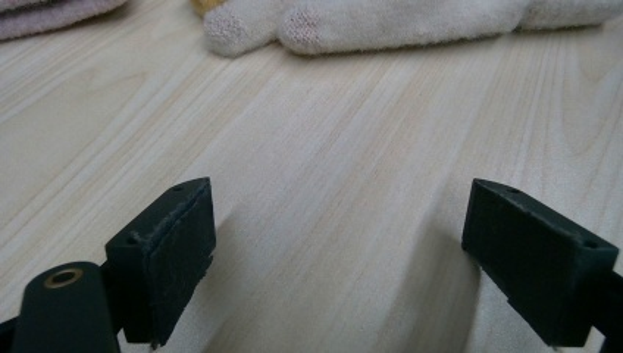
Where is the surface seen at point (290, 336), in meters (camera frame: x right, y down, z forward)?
(-0.006, 0.045, 0.089)

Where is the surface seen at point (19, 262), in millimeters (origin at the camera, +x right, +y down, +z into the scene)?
(-91, 27, 99)

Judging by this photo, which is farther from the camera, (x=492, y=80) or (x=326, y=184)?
(x=492, y=80)

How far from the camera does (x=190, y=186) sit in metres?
0.081

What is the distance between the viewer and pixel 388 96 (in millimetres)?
132

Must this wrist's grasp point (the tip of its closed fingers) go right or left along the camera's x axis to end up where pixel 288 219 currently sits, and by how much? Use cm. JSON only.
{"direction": "left", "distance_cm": 1.8}

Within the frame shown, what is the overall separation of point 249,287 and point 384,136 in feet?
0.239

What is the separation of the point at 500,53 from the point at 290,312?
5.63 inches

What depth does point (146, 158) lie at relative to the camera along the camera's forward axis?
117mm

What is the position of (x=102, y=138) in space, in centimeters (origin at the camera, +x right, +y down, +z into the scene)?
(-8.0, -1.4, 12.1)

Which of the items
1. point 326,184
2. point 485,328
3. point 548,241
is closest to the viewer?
point 548,241

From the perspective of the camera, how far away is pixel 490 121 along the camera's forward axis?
0.126 m

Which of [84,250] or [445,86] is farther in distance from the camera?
[445,86]

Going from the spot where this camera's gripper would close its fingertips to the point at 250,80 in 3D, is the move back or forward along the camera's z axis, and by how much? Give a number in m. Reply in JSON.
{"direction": "forward", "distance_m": 0.023}

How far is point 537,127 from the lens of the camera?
0.410 ft

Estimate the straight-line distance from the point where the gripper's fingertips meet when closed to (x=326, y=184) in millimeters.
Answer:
6

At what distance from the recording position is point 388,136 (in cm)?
12.2

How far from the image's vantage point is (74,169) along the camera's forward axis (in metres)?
0.115

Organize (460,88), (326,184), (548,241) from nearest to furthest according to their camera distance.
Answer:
(548,241) < (326,184) < (460,88)

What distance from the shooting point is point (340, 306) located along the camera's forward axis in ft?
0.306

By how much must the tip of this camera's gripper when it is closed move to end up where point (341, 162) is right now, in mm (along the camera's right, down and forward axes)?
(1, -12, 4)

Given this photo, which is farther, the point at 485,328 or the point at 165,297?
the point at 485,328

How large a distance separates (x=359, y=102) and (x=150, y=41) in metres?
0.101

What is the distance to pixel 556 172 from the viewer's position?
115 millimetres

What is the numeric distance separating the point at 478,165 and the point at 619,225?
0.047 m

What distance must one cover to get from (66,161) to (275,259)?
8.7cm

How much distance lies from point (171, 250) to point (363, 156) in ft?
0.246
